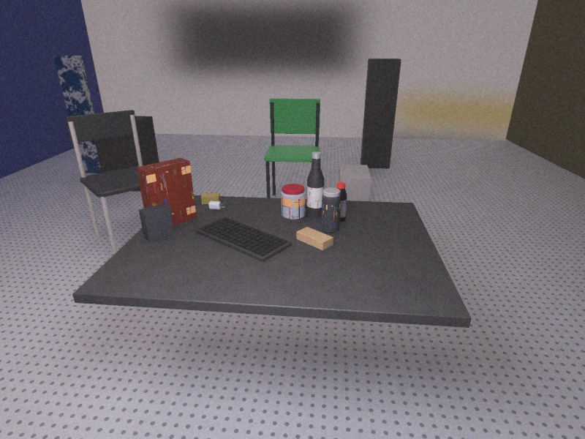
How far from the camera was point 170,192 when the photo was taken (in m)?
1.25

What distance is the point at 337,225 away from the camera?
123.5 centimetres

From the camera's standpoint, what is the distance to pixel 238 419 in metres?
1.39

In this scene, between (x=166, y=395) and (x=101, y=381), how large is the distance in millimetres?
295

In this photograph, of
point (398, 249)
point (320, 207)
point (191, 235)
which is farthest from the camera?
point (320, 207)

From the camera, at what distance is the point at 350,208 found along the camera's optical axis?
1435 mm

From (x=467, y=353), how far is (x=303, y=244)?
104.4cm

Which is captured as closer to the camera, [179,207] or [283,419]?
[179,207]

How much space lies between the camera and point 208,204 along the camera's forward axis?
4.646 ft

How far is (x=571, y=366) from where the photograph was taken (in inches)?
63.59

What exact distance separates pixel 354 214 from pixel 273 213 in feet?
0.97

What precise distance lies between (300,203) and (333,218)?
0.501 feet

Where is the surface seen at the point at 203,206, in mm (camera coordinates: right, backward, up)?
(-341, -1452, 49)

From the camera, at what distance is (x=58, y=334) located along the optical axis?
70.79 inches

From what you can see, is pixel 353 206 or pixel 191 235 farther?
pixel 353 206

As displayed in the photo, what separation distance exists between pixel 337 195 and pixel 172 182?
541 mm

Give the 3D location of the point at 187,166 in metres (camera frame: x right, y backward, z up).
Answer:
(-0.352, -1.270, 0.178)

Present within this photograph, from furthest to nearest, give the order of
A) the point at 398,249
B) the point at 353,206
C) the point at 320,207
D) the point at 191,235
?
the point at 353,206
the point at 320,207
the point at 191,235
the point at 398,249

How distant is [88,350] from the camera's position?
1702 millimetres

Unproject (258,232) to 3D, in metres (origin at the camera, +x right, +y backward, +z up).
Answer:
(-0.109, -1.217, -0.041)

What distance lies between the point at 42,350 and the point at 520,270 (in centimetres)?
260.0

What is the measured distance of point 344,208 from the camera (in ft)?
4.30
